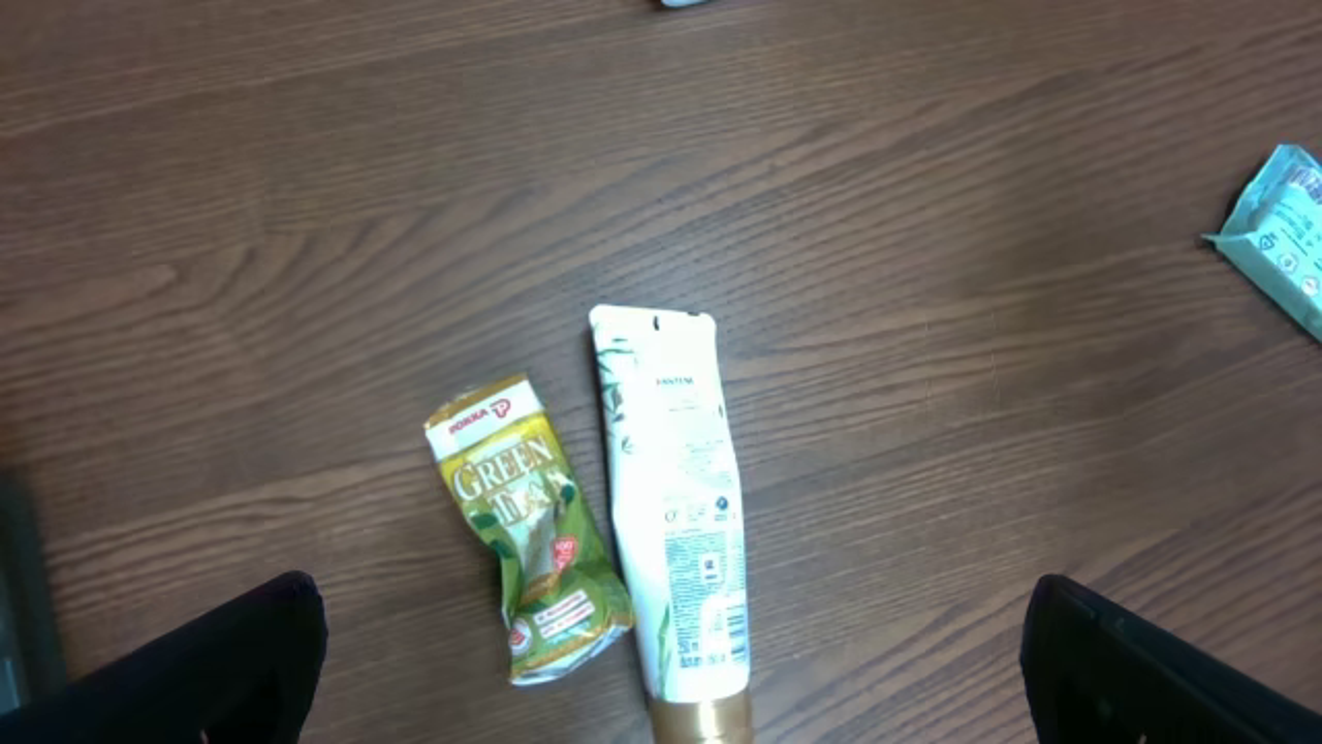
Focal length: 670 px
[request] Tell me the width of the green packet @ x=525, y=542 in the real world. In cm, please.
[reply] The real-world width of the green packet @ x=525, y=542 is close to 4.8 centimeters.
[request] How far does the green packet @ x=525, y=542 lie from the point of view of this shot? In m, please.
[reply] The depth of the green packet @ x=525, y=542 is 0.295 meters.
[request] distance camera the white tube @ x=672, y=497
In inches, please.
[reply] The z-distance from the camera to the white tube @ x=672, y=497 is 12.5 inches.
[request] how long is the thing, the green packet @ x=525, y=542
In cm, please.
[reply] The true length of the green packet @ x=525, y=542, not its pixel size, is 12.8 centimeters.
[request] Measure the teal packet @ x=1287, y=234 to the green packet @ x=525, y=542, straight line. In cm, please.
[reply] The segment joining the teal packet @ x=1287, y=234 and the green packet @ x=525, y=542 has a length of 48.1 centimeters.
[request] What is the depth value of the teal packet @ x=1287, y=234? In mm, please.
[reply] Measured from the camera, the teal packet @ x=1287, y=234 is 405 millimeters away.
